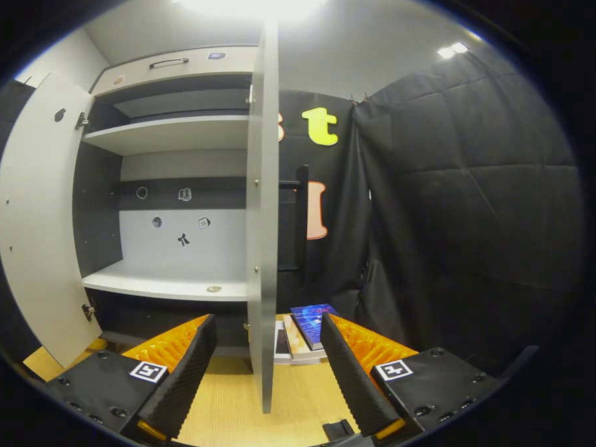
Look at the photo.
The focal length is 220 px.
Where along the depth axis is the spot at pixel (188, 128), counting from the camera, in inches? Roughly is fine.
17 in
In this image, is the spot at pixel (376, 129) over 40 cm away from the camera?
Yes
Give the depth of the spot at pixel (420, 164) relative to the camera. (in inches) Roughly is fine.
28 in
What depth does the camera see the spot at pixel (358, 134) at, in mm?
1101 mm
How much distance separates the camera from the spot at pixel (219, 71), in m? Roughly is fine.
0.39 m
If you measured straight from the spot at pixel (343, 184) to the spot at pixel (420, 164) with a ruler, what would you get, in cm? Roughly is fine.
46 cm
